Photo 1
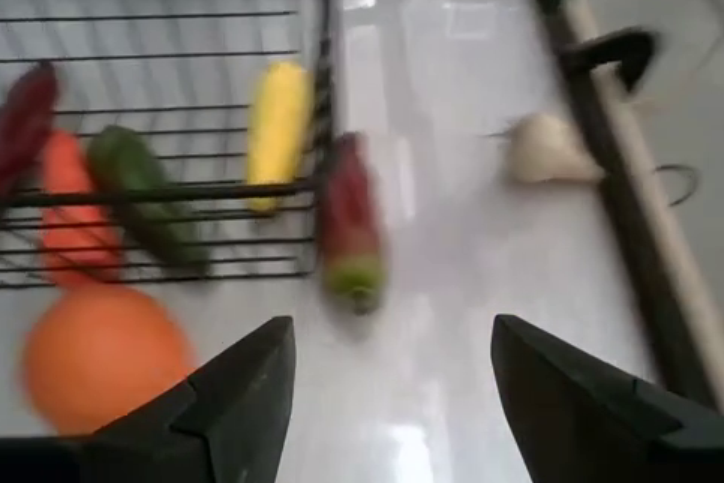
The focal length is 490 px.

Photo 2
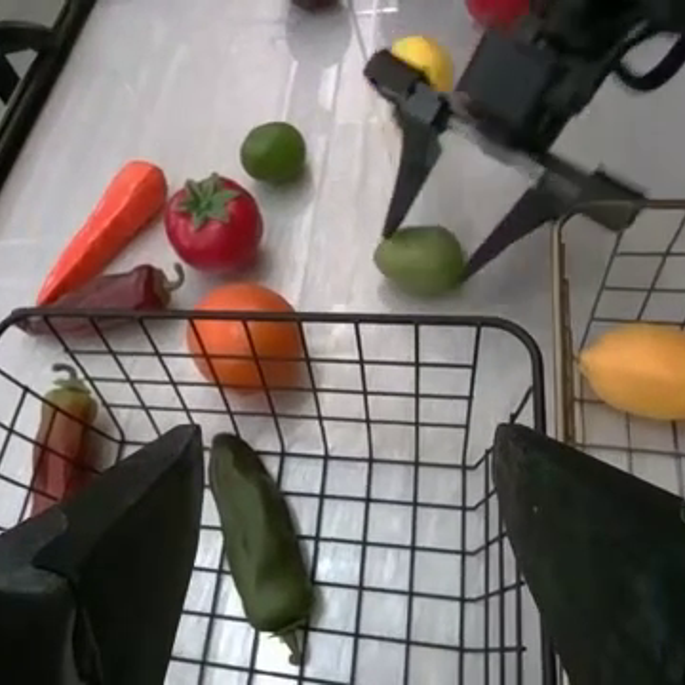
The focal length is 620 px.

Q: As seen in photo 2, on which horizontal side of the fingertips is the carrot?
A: left
